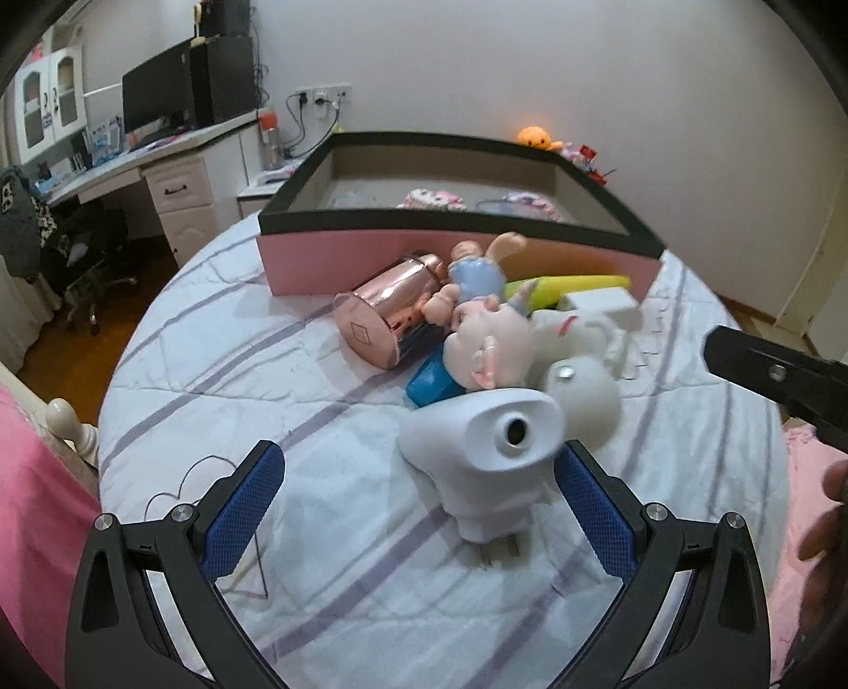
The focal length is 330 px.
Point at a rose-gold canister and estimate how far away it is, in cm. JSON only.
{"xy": [378, 319], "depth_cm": 14.5}
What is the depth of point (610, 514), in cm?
6.6
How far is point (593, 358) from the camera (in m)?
0.13
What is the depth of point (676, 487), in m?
0.12
